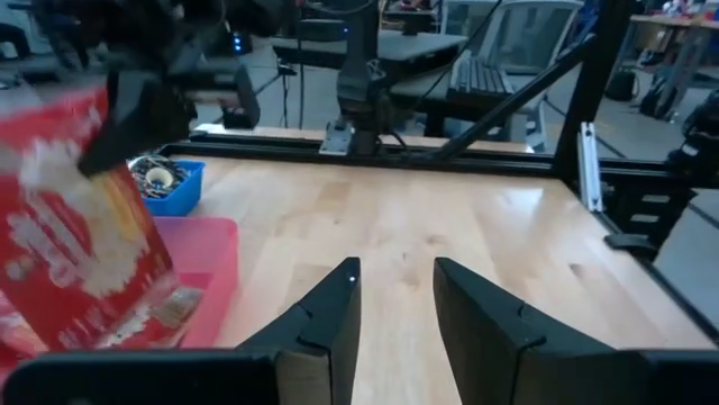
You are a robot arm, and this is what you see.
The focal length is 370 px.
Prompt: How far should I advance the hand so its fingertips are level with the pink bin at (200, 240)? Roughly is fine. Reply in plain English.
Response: Around 24 centimeters forward.

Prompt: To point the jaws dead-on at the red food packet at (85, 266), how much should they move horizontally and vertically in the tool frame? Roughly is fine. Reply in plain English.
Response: Move the gripper 20 centimeters left and 7 centimeters down.

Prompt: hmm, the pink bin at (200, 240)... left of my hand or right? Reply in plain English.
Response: I'm going with left.

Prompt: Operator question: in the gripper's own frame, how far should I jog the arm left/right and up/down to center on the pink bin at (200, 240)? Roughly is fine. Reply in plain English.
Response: The in-plane displacement from the gripper axis to the pink bin at (200, 240) amounts to 18 centimeters left and 10 centimeters down.

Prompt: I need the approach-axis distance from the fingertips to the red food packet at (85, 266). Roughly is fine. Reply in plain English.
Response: 12 centimeters forward.

